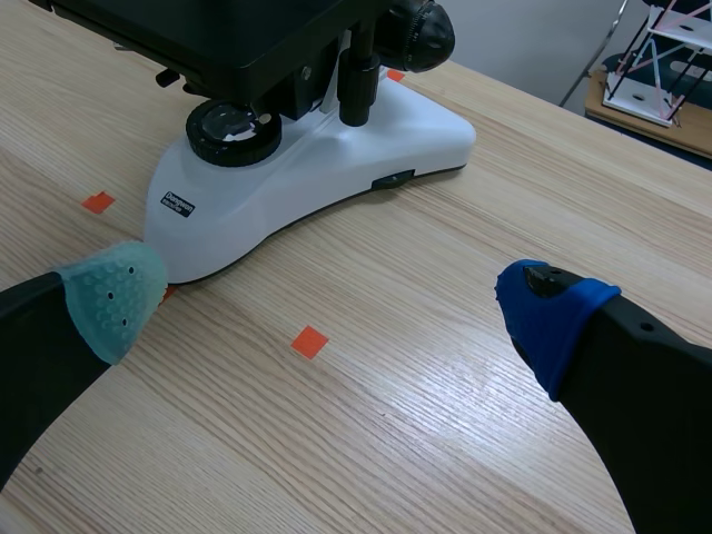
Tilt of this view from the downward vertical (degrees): 33
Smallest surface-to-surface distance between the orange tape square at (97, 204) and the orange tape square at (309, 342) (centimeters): 19.5
